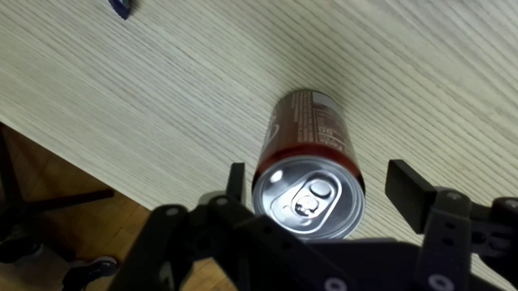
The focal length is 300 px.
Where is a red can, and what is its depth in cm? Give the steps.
Location: (308, 161)
Edges: (260, 152), (363, 180)
Span in the image = sqrt((363 - 260)^2 + (180 - 152)^2) = 107 px
True span ≈ 5.2 cm
Distance from the camera = focal length * true span / span in the image = 300 * 5.2 / 107 = 14.6 cm
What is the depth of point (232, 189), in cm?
12.8
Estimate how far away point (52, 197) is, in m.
1.346
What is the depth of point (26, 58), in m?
0.242
